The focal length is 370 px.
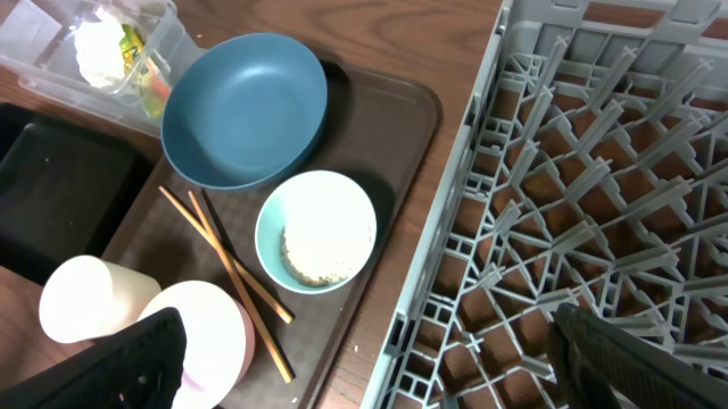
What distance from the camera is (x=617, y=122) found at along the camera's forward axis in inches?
13.96

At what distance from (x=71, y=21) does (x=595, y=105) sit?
753 millimetres

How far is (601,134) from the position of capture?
1.063 ft

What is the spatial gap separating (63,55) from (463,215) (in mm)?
655

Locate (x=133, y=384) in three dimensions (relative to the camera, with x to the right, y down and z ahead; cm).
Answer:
(-4.8, 3.8, 7.7)

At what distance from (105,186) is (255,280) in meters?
0.26

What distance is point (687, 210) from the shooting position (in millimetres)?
328

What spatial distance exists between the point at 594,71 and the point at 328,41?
31.5 centimetres

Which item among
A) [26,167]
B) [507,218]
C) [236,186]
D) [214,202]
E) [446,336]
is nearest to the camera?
[507,218]

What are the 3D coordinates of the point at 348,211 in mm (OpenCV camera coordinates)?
(-12, 10, 385)

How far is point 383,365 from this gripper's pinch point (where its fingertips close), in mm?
180

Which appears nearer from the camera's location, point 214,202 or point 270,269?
point 270,269

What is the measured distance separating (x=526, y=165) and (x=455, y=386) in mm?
206

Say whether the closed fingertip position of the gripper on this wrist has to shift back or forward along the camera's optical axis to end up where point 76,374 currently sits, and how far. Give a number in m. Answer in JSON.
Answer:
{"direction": "back", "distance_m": 0.033}

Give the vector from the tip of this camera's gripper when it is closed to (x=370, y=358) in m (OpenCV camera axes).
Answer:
(0.010, 0.114, 0.257)

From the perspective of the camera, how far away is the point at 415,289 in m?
0.27

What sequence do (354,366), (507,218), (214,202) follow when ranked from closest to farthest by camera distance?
(507,218), (354,366), (214,202)

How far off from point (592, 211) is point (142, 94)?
1.618 ft

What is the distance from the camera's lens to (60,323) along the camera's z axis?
33.4 centimetres

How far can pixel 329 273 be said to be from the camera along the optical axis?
0.37 metres

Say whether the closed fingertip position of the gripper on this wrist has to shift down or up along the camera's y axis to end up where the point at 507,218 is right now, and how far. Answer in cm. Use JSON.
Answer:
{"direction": "up", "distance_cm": 2.2}

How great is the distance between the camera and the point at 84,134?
51.2 centimetres

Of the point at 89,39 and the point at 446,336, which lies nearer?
the point at 446,336

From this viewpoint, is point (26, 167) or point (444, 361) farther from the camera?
point (26, 167)

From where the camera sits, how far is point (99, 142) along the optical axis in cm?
50.2

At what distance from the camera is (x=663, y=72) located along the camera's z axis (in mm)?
363

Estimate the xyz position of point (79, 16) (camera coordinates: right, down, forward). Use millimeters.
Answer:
(-444, -294, 577)
